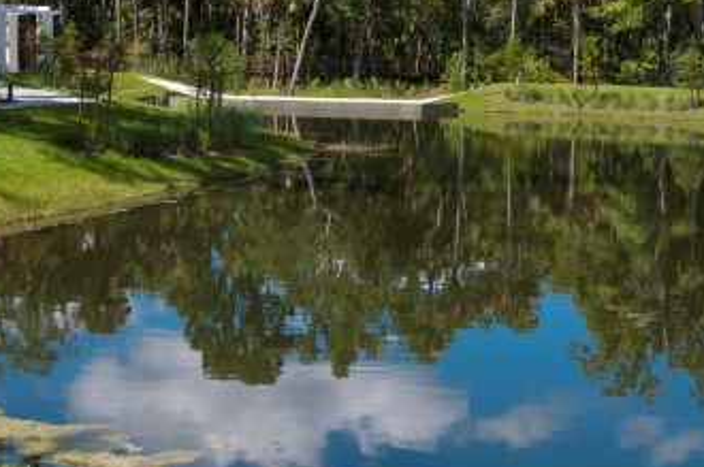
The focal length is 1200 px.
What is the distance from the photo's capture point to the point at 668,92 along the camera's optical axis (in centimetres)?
6359

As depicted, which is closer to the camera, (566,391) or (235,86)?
(566,391)

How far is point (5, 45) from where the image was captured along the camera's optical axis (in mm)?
54332

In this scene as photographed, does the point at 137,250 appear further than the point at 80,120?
No

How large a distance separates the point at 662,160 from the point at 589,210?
44.5ft

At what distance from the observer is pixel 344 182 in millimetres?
32540

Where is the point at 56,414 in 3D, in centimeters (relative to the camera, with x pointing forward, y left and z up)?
(1222, 288, -175)

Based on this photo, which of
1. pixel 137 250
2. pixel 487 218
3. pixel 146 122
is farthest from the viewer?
pixel 146 122

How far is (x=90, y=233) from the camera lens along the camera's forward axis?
22976mm

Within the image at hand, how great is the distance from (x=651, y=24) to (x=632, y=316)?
5990 cm

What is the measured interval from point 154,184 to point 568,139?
83.3 ft

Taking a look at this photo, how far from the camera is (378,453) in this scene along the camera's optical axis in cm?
1118

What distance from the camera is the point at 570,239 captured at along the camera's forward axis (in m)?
23.9

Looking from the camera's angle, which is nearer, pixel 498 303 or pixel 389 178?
pixel 498 303

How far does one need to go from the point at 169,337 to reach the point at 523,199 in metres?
16.0

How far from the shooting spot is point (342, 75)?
3127 inches

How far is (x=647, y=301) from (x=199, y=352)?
22.9 ft

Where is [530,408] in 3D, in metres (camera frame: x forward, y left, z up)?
(12.75, -1.88, -1.83)

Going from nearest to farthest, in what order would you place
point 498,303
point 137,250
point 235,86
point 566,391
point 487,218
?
point 566,391 < point 498,303 < point 137,250 < point 487,218 < point 235,86

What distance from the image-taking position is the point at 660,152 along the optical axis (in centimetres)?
4415

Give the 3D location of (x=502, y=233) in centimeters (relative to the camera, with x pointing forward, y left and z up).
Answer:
(2456, -308, 0)

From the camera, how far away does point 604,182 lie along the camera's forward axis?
33961 mm

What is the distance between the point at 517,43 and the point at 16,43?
31457 mm
